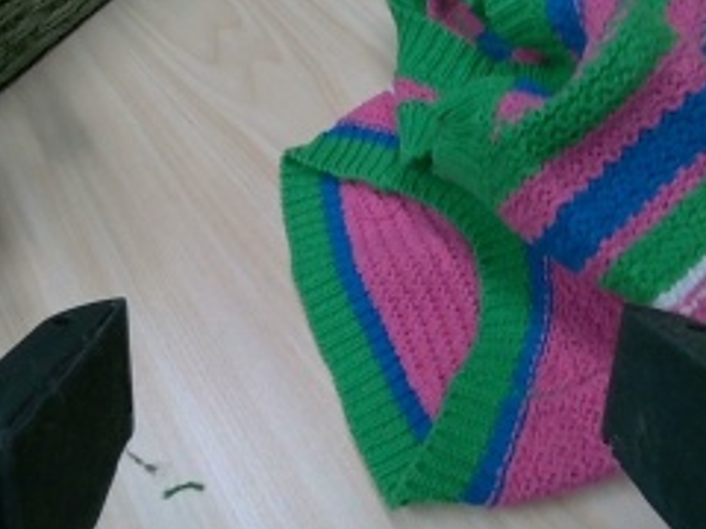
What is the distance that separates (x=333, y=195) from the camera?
24.6cm

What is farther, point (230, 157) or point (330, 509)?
point (230, 157)

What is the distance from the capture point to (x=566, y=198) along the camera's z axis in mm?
169

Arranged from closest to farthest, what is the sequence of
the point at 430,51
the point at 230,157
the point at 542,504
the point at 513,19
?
the point at 542,504 → the point at 513,19 → the point at 430,51 → the point at 230,157

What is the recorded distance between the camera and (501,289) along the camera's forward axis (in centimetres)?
20.2

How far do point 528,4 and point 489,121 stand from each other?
0.176ft

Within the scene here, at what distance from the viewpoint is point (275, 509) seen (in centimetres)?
20.2

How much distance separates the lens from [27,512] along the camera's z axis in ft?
0.207

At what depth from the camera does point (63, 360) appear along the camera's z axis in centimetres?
7.5

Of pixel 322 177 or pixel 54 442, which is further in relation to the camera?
pixel 322 177

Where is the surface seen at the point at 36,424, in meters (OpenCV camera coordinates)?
(-0.034, 0.017, 0.065)

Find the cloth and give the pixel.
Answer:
(528,251)

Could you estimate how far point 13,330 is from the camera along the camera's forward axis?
27.8 cm

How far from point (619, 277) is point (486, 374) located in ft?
0.158

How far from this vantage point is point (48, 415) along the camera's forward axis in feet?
0.224

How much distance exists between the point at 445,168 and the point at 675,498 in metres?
0.127

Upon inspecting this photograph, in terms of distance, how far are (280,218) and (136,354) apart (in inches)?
3.12

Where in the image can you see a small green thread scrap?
(183, 492)

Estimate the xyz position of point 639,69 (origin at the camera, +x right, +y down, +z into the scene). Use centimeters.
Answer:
(7.1, -4.8, 16.6)
